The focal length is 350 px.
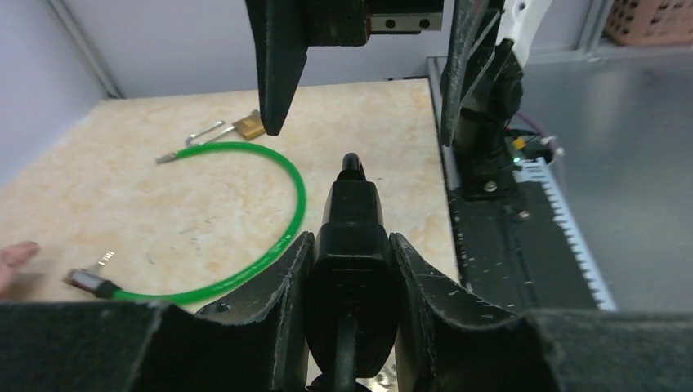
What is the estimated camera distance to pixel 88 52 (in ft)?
2.470

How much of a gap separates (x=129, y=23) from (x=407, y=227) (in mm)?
715

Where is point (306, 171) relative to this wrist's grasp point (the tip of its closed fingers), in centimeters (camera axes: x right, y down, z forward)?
(-6.7, -5.5, 36.5)

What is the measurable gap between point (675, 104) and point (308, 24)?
0.599 metres

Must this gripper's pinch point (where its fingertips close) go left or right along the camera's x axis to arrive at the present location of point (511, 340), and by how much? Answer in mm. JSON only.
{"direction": "right", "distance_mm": 19}

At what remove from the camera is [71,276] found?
1.309ft

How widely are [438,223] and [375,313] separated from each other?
33.0 centimetres

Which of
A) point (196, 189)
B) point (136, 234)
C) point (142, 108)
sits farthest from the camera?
point (142, 108)

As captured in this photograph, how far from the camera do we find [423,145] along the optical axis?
528 millimetres

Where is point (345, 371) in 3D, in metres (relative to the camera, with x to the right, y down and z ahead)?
(-0.002, 0.046, 0.092)

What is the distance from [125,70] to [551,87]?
0.881 meters

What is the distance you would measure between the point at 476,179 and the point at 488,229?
0.073m

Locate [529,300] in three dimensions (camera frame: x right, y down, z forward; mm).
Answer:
(169, 100, 333)

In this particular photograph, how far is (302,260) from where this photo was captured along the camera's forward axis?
111 millimetres

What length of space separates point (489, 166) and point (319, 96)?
0.355m

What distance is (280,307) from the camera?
78mm

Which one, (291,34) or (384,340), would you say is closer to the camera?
(384,340)

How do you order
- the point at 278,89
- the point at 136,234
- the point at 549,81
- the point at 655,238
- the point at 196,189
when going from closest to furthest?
the point at 278,89 → the point at 655,238 → the point at 136,234 → the point at 196,189 → the point at 549,81

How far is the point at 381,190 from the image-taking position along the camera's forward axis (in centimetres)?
47.0

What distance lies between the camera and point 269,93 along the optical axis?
0.171 m

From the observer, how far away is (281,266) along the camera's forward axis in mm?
104

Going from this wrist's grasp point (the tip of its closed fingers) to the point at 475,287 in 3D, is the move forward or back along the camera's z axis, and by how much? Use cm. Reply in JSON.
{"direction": "forward", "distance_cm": 20.4}

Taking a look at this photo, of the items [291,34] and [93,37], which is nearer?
[291,34]

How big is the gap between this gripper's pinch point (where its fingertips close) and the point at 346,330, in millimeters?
53

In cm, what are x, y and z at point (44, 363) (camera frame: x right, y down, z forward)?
(-2.7, 1.5, 3.1)

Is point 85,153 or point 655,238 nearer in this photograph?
point 655,238

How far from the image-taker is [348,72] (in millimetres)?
741
